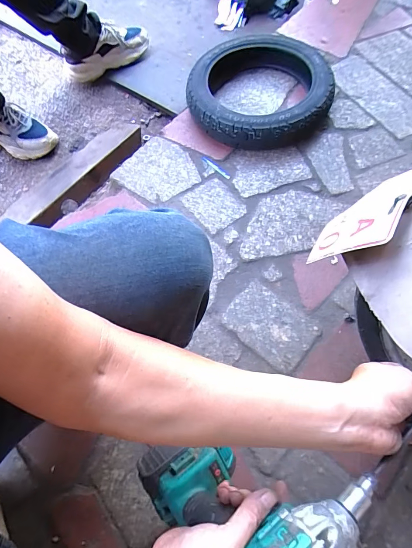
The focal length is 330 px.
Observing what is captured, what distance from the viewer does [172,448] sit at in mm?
412

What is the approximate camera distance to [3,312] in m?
0.192

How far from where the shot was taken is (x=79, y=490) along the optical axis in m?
0.532

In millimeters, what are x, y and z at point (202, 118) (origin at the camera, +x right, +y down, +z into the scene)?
(-9, -368, 773)

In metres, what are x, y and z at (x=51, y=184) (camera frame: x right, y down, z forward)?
(-0.410, -0.237, 0.871)

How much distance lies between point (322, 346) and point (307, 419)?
34.3 centimetres

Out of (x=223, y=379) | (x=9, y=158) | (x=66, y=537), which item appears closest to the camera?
(x=223, y=379)

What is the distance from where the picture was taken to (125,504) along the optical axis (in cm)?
52.1

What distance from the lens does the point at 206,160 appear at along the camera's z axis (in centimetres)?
77.5

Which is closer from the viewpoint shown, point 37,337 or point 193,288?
point 37,337

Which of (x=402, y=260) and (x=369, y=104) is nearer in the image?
(x=402, y=260)

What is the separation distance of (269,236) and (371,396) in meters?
0.439

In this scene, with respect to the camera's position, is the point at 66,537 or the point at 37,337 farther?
the point at 66,537

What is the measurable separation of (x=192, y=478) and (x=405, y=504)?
13.88 inches

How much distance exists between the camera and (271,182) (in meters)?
0.740

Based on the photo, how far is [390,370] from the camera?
0.316 m

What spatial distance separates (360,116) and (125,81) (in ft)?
2.258

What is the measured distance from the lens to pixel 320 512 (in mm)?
273

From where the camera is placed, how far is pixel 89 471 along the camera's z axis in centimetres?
54.3

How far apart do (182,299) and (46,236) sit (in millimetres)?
149

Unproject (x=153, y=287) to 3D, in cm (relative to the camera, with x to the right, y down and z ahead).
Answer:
(-4.6, 1.2, 28.4)

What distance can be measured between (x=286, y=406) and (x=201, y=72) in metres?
0.819

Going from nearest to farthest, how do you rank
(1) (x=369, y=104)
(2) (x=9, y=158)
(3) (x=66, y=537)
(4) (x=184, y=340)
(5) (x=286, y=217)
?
(4) (x=184, y=340) < (3) (x=66, y=537) < (5) (x=286, y=217) < (1) (x=369, y=104) < (2) (x=9, y=158)
